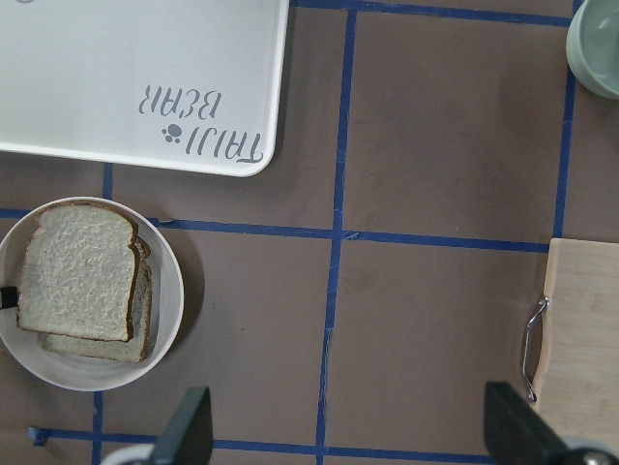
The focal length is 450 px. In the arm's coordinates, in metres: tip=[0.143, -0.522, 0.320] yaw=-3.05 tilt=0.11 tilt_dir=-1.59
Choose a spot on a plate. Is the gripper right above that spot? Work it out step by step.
Plate: at (72, 372)
Going straight down, the gripper lands at: (320, 286)
Offset right in the image: about -0.262 m
Offset up in the image: about -0.082 m
Image right, in the arm's axes = (cos(yaw), sin(yaw)) = (cos(-3.05), sin(-3.05)) = (-0.996, -0.091)
Image up, in the arm's axes = (-sin(yaw), cos(yaw)) = (0.091, -0.996)
Move = offset right * image right + offset up * image up = -0.262 * (-0.996, -0.091) + (-0.082) * (0.091, -0.996) = (0.253, 0.106) m
Goal = tip + move = (0.143, -0.522) + (0.253, 0.106) = (0.396, -0.416) m
Distance to move = sqrt(0.253^2 + 0.106^2) = 0.274 m
Lined up (within 0.02 m)? 0.274 >= 0.02, so no
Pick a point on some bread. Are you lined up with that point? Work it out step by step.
Bread: at (82, 252)
Going straight down, the gripper lands at: (320, 286)
Offset right in the image: about -0.229 m
Offset up in the image: about 0.043 m
Image right, in the arm's axes = (cos(yaw), sin(yaw)) = (cos(-3.05), sin(-3.05)) = (-0.996, -0.091)
Image up, in the arm's axes = (-sin(yaw), cos(yaw)) = (0.091, -0.996)
Move = offset right * image right + offset up * image up = -0.229 * (-0.996, -0.091) + 0.043 * (0.091, -0.996) = (0.232, -0.022) m
Goal = tip + move = (0.143, -0.522) + (0.232, -0.022) = (0.375, -0.544) m
Distance to move = sqrt(0.232^2 + (-0.022)^2) = 0.233 m
Lined up (within 0.02 m)? 0.233 >= 0.02, so no
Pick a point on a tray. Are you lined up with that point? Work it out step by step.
Tray: at (145, 82)
Going straight down, the gripper lands at: (320, 286)
Offset right in the image: about -0.177 m
Offset up in the image: about 0.216 m
Image right, in the arm's axes = (cos(yaw), sin(yaw)) = (cos(-3.05), sin(-3.05)) = (-0.996, -0.091)
Image up, in the arm's axes = (-sin(yaw), cos(yaw)) = (0.091, -0.996)
Move = offset right * image right + offset up * image up = -0.177 * (-0.996, -0.091) + 0.216 * (0.091, -0.996) = (0.196, -0.199) m
Goal = tip + move = (0.143, -0.522) + (0.196, -0.199) = (0.339, -0.721) m
Distance to move = sqrt(0.196^2 + (-0.199)^2) = 0.279 m
Lined up (within 0.02 m)? 0.279 >= 0.02, so no
